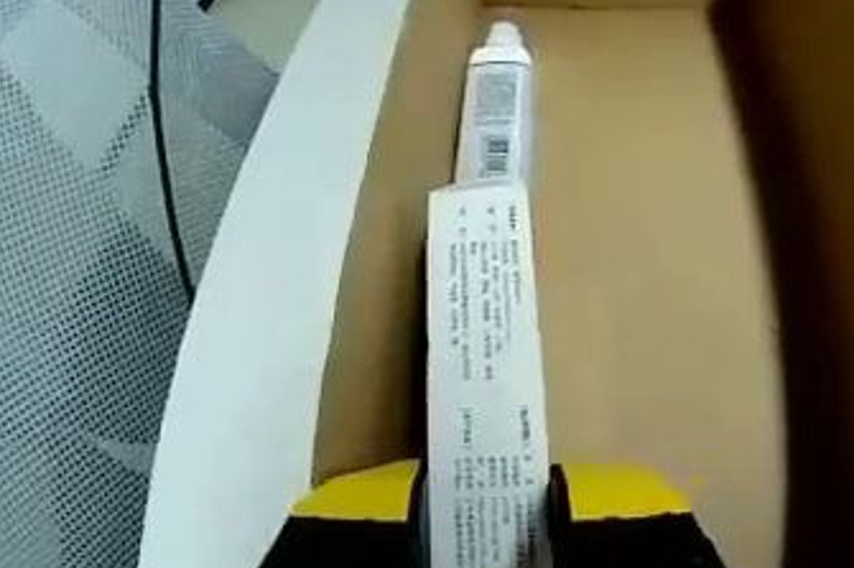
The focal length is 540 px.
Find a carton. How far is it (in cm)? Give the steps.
Pixel: (485, 365)
Endpoints: (426, 414), (543, 410)
Span in pixels = sqrt((543 - 426)**2 + (414 - 410)**2) = 117 px
Real span ~ 2.6 cm
Depth = focal length * real span / span in pixels = 540 * 2.6 / 117 = 12.0 cm
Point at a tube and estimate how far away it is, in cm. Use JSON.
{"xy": [488, 115], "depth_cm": 20.0}
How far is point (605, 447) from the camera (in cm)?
16.3
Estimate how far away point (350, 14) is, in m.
0.297
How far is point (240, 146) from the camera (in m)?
0.277
